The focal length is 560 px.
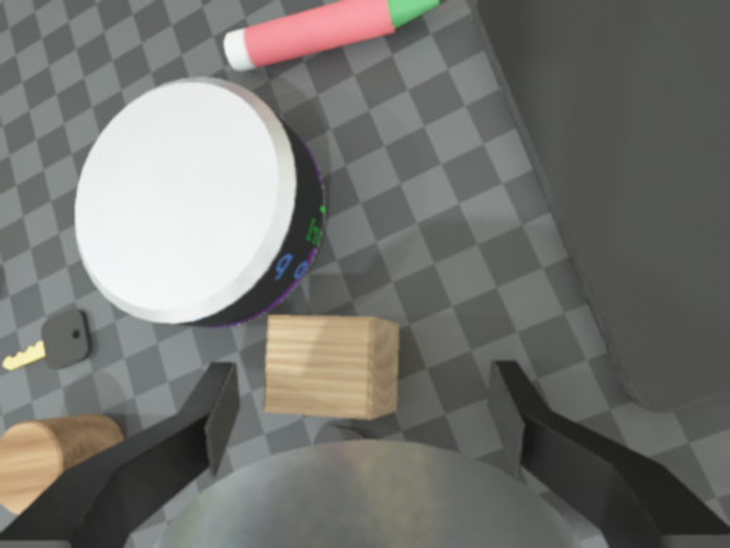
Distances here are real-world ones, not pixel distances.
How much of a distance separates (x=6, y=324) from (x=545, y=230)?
22.3 centimetres

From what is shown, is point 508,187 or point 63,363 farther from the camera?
point 63,363

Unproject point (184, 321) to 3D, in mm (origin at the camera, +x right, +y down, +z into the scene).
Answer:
(-58, 15, 182)

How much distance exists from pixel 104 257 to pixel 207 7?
0.118 meters

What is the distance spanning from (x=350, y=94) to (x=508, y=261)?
0.086 m

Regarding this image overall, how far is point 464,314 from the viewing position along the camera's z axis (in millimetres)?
187

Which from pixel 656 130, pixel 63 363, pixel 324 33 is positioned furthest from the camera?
pixel 63 363

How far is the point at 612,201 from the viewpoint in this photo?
0.171m

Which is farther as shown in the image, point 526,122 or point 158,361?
point 158,361

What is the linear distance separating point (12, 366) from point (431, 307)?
0.580 feet

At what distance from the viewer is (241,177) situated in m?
0.179

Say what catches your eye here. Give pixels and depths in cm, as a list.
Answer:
- block [331,366]: 16.3 cm
- cylinder [49,453]: 18.7 cm
- can [198,206]: 18.2 cm
- key [59,343]: 22.9 cm
- marker [320,30]: 20.5 cm

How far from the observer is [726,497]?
0.158 m

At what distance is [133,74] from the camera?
24.3 cm

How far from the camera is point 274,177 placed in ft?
0.576

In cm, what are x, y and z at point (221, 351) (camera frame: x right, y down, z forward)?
(-5.4, 2.9, 21.1)

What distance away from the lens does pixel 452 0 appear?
0.206m

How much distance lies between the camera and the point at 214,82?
190 millimetres
